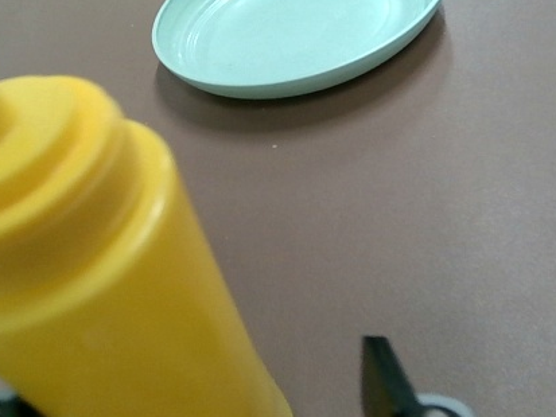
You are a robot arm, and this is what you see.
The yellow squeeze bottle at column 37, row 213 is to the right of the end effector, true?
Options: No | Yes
No

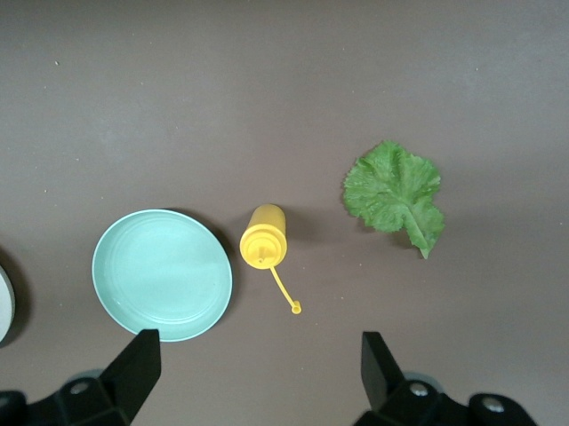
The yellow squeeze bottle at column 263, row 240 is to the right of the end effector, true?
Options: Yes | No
No

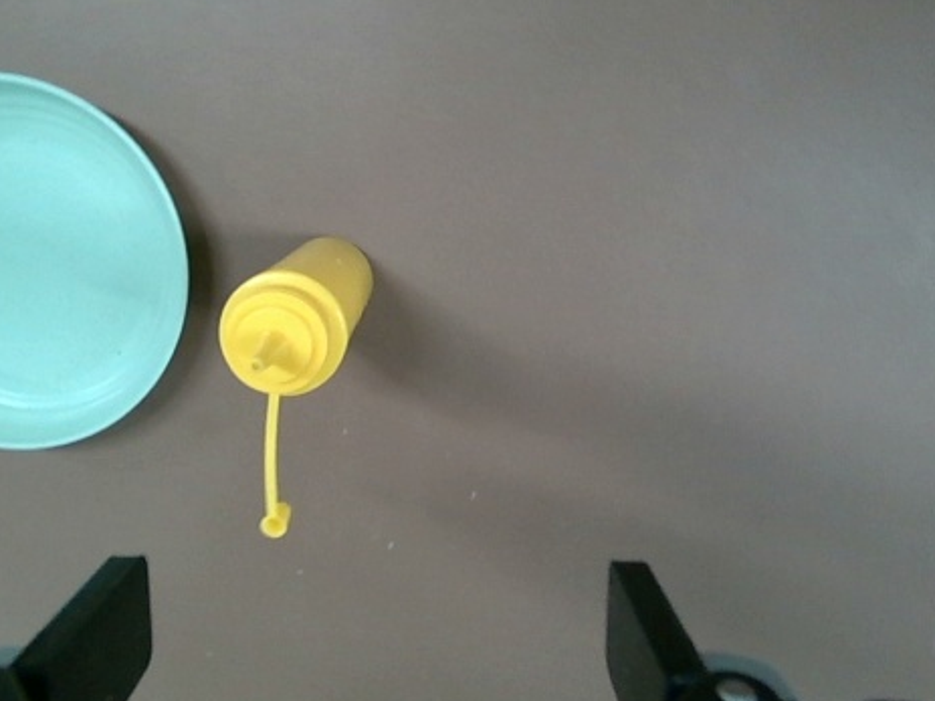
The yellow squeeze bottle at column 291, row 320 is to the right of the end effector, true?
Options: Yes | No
No

